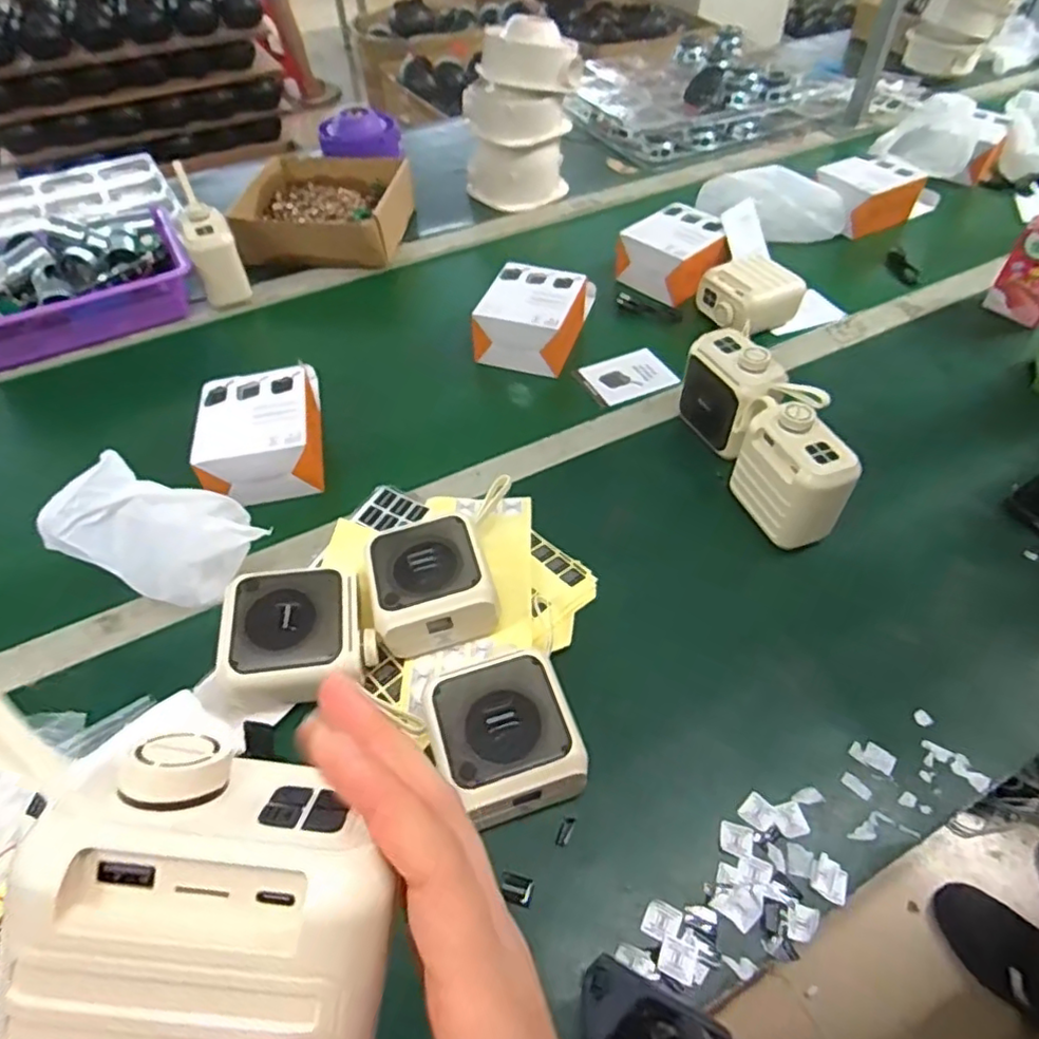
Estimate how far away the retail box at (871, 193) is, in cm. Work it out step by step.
Opposite edges: (815, 178), (926, 178)
Physical span ≈ 15.4 cm
Apparent span = 926 - 815 = 111 px
Focal length ≈ 650 px
Distance = focal length · physical span / apparent span = 650 · 15.4 / 111 = 90.2 cm
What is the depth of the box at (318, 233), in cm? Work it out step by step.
Opposite edges: (228, 212), (413, 216)
Physical span ≈ 25.8 cm
Apparent span = √((413 - 228)² + (216 - 212)²) = 185 px
Distance = focal length · physical span / apparent span = 650 · 25.8 / 185 = 90.6 cm
